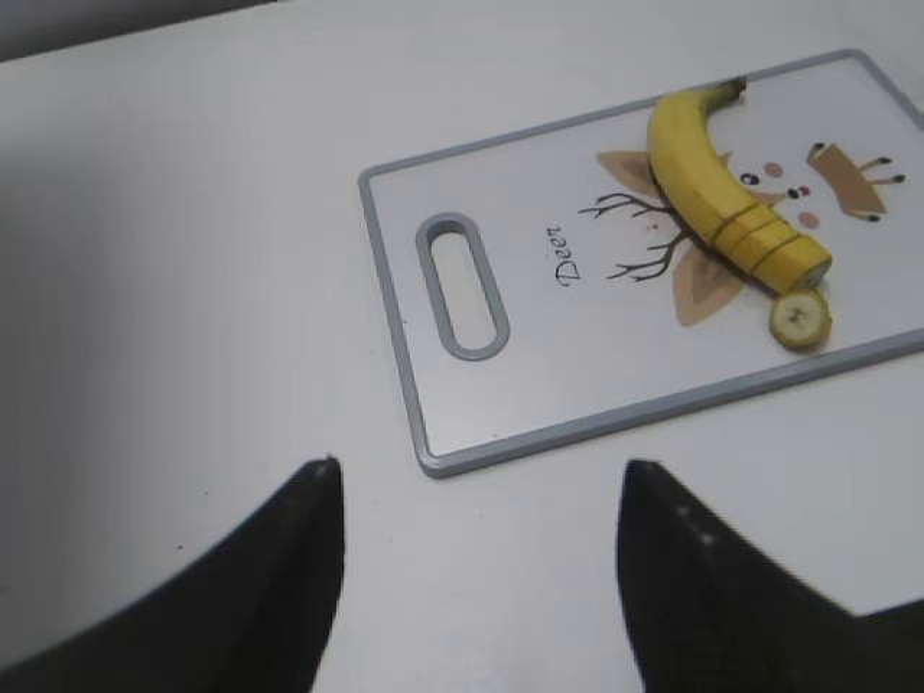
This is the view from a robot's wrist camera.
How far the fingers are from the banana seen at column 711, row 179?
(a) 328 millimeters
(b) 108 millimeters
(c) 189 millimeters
a

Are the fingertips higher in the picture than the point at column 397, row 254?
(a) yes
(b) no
b

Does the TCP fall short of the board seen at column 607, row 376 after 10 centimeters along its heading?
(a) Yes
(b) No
a

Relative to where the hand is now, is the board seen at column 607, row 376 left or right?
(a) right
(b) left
a

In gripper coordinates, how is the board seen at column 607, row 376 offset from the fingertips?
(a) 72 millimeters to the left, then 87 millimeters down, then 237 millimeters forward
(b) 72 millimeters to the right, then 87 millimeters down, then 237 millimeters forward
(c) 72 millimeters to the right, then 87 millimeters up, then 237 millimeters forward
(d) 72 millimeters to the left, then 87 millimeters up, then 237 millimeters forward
b

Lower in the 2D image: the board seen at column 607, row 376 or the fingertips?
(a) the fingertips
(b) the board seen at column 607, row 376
a

